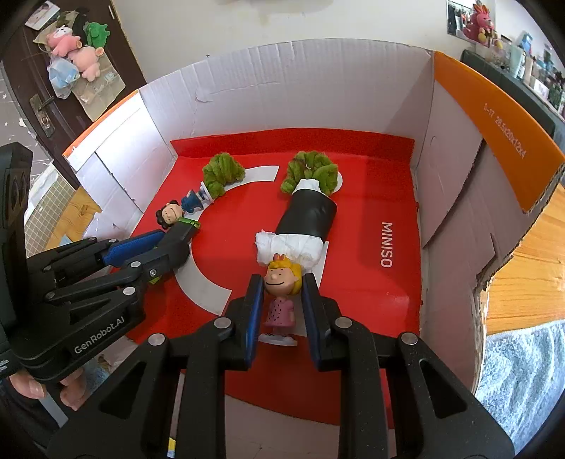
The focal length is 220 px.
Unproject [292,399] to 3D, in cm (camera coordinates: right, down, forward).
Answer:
(0.6, 9.0, 8.6)

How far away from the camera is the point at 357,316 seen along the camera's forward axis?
0.357 ft

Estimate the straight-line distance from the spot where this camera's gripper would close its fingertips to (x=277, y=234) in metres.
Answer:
0.031

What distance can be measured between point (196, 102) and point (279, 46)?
9.8cm

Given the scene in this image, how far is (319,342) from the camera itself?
0.225 ft

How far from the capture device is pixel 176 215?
167 millimetres

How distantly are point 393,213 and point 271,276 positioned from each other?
9.8 cm

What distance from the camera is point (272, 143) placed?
0.195 metres

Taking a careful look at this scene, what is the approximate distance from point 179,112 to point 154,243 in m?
0.135

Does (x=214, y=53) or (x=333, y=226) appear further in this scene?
(x=214, y=53)

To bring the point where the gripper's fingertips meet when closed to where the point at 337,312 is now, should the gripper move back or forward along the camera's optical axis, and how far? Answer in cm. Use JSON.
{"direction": "back", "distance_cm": 4.6}

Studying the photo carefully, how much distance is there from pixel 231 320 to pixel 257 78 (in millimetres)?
171

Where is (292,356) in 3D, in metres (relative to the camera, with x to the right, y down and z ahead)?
(0.006, 0.070, 0.102)

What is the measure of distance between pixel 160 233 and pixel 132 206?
77 mm

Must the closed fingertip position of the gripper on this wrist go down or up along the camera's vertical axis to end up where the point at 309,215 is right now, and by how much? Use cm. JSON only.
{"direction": "up", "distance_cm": 4.3}

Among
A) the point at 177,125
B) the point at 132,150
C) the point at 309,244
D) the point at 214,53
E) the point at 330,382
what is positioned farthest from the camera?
the point at 214,53

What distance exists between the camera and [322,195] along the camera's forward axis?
14.3 cm

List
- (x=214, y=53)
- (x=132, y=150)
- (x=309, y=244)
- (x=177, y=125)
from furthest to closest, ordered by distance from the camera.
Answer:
1. (x=214, y=53)
2. (x=177, y=125)
3. (x=132, y=150)
4. (x=309, y=244)

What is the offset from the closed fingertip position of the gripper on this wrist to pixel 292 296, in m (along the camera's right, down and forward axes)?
(0.005, 0.003, -0.012)

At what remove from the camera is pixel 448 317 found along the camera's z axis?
0.076 metres

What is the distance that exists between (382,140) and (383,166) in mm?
22

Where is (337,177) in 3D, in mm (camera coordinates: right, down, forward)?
(46, -39, 170)

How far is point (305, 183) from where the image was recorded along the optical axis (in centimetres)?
14.8

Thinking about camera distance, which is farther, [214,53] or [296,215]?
[214,53]

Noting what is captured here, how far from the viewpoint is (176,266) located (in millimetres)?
141

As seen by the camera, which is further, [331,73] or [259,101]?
[259,101]

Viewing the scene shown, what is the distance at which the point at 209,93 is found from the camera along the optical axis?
166mm
